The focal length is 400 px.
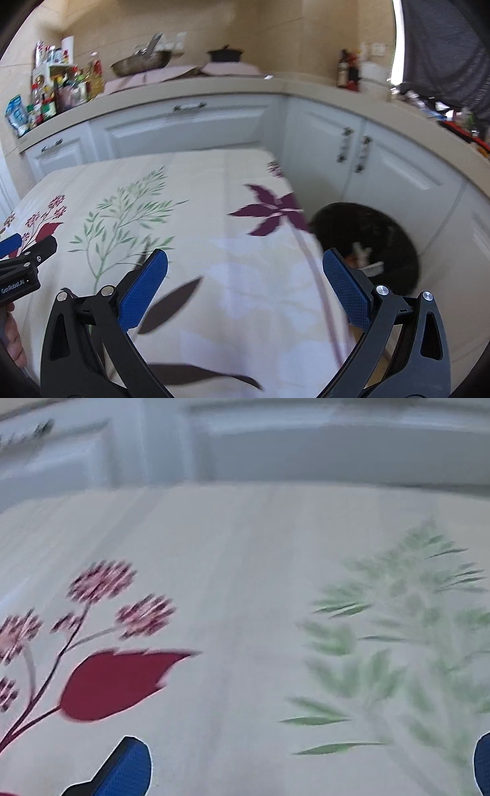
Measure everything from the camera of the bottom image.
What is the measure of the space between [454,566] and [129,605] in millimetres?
243

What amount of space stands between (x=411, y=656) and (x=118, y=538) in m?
0.272

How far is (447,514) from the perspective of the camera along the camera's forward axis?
1.142ft

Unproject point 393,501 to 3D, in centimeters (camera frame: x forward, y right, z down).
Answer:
(37.1, 14.3, -9.7)

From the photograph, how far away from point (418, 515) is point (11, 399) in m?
0.574

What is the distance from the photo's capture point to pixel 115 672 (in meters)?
0.223

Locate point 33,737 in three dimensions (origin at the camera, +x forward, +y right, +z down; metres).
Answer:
(0.190, -0.120, 0.073)

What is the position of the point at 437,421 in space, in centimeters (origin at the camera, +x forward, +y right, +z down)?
(58.6, 31.6, -31.1)

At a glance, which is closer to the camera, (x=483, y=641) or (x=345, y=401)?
(x=483, y=641)

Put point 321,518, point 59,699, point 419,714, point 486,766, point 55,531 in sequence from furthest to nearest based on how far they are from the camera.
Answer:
point 55,531
point 321,518
point 59,699
point 419,714
point 486,766

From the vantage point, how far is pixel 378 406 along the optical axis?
1.868ft

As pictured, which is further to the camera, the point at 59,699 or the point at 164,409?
the point at 164,409

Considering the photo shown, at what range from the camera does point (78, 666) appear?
0.230 meters

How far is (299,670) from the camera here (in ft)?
0.693

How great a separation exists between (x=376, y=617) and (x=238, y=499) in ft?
0.696

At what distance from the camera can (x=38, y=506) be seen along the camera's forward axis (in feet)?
1.510

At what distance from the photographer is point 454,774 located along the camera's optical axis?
150mm

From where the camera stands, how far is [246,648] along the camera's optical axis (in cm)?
22.9

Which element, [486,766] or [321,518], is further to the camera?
[321,518]

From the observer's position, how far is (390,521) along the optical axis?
0.338m

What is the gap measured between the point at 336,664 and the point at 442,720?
65mm

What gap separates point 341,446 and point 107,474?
37.2 centimetres

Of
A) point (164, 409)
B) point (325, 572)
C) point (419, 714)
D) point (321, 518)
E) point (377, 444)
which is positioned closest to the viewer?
point (419, 714)
